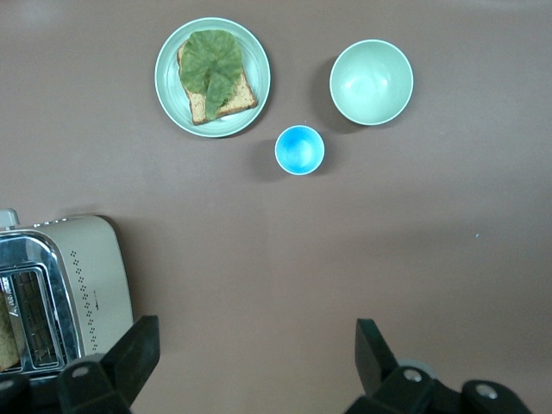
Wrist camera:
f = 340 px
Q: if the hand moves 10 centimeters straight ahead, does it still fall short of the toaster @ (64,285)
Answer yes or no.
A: Yes.
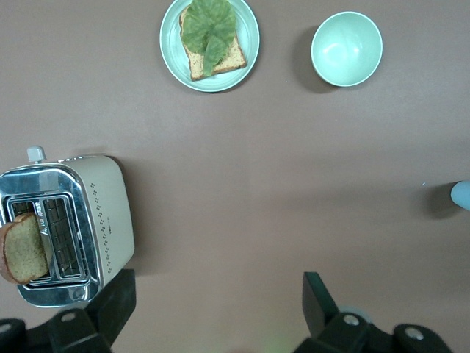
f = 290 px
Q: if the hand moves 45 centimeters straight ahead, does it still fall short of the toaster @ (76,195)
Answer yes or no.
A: No.
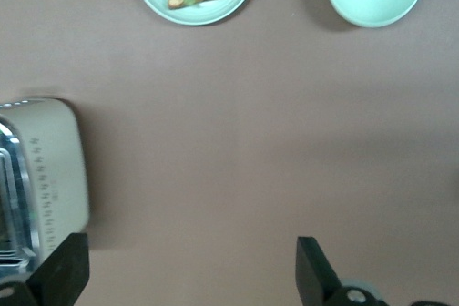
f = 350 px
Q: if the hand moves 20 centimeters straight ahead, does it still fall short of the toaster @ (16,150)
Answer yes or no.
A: Yes.
